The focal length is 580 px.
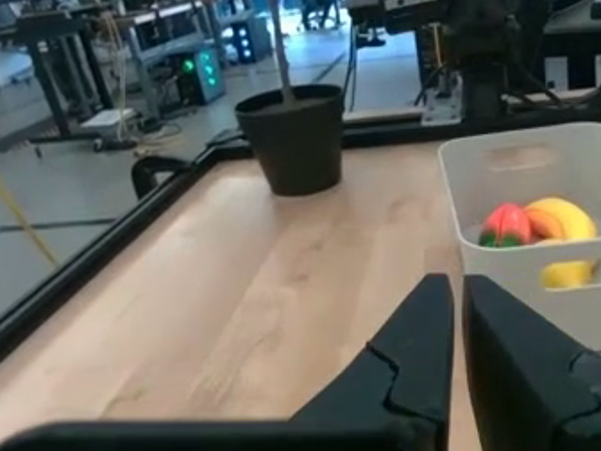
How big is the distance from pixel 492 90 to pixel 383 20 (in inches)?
8.46

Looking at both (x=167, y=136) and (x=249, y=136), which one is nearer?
(x=249, y=136)

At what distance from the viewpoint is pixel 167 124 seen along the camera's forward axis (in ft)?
13.890

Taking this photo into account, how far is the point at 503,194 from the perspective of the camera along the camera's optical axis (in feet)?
1.505

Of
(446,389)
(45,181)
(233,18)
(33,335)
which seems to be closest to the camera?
(446,389)

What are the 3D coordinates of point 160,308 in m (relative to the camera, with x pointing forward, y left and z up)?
(0.485, 0.107, -0.065)

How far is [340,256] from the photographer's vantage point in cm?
49.7

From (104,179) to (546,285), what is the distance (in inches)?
138.52

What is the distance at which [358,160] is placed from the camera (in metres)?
0.709

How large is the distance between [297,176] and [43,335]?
275mm

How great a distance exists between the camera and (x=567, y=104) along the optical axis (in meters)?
0.669

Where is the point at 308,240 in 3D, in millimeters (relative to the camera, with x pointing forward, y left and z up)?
(539, -10, -13)

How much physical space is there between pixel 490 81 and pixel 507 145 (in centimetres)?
27.6

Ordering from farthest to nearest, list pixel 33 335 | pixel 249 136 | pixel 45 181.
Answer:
pixel 45 181
pixel 249 136
pixel 33 335

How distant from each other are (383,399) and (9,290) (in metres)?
2.671

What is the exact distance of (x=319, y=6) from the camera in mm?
4593

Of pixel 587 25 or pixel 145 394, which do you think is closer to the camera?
pixel 145 394

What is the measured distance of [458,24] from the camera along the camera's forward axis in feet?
1.653

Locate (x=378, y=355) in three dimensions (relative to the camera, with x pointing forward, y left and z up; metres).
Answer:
(0.073, -0.010, -0.016)

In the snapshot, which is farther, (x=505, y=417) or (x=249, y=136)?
(x=249, y=136)

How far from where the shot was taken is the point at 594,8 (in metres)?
0.922

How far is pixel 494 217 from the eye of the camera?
0.413 metres

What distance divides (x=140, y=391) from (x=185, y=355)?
3.8 cm
